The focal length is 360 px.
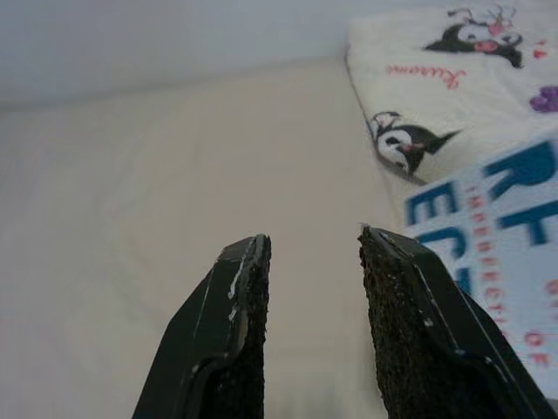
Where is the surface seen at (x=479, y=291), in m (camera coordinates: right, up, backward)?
(0.126, -0.047, -0.217)

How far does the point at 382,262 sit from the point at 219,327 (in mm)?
42

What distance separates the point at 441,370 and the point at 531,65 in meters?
0.769

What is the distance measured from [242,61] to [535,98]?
63.4 cm

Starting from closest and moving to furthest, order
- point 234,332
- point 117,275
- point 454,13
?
point 234,332
point 117,275
point 454,13

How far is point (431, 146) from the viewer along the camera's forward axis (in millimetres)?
479

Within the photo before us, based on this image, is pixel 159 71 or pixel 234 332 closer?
pixel 234 332

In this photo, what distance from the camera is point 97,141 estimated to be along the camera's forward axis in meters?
0.791

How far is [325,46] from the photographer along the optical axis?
0.876 m

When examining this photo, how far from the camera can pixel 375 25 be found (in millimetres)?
827

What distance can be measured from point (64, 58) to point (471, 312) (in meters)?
1.060

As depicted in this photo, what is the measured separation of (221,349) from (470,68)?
2.507ft

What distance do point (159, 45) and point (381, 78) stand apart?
21.12 inches

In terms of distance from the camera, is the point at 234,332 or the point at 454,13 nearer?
the point at 234,332

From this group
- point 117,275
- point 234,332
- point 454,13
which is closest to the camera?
point 234,332

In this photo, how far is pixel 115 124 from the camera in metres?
0.820

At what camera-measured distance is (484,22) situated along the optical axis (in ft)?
2.467

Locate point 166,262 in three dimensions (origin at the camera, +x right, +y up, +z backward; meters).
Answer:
(-0.153, -0.066, -0.487)

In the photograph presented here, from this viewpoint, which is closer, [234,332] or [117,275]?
[234,332]

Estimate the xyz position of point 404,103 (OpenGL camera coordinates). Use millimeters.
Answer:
(224, 196, -613)

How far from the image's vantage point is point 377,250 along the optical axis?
0.294 ft

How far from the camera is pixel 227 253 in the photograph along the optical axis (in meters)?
0.088

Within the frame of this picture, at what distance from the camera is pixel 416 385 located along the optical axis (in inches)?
2.67
